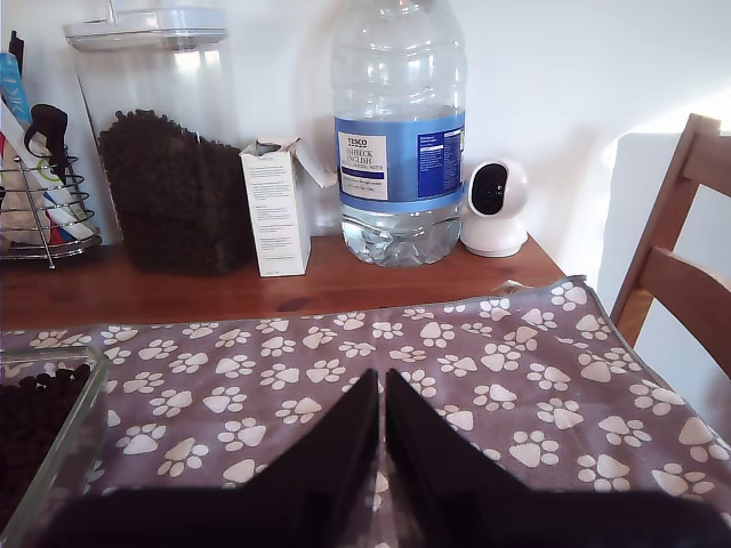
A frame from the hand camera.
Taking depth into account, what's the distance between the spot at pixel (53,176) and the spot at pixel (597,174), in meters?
0.685 meters
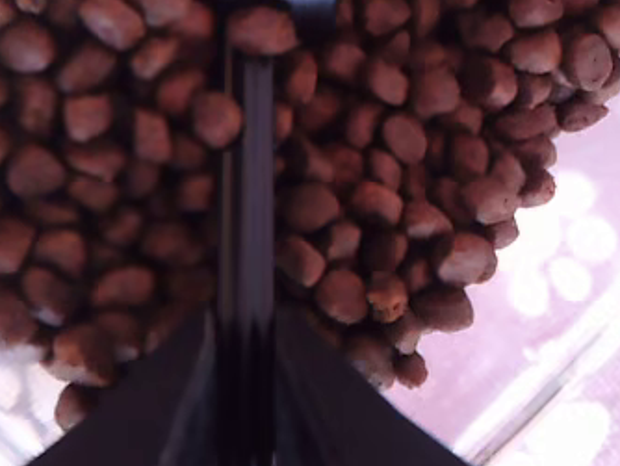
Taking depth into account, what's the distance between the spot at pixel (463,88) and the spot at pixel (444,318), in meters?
0.040 meters
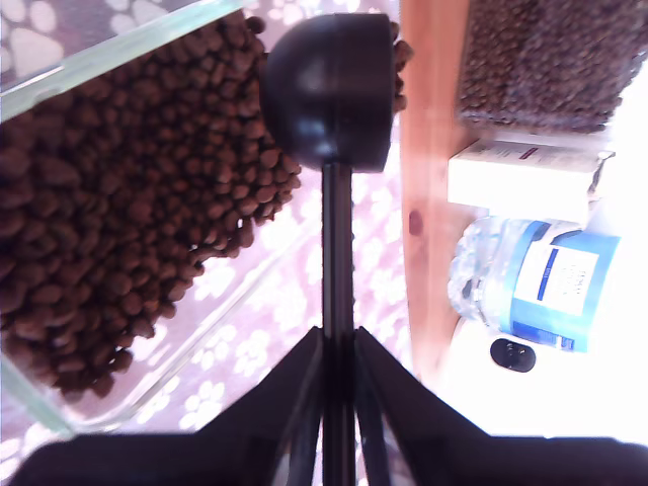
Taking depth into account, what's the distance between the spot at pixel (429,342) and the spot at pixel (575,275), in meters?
0.197 meters
